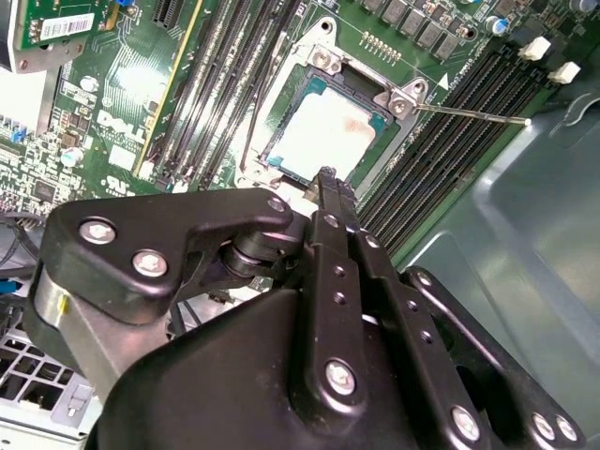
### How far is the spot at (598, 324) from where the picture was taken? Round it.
Depth: 0.13 m.

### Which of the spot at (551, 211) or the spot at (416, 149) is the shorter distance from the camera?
Closer: the spot at (551, 211)

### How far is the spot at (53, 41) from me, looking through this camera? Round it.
Around 0.13 m.

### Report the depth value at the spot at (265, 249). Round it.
I'd estimate 0.11 m.

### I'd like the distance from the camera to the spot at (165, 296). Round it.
The camera is 0.07 m from the spot at (165, 296).

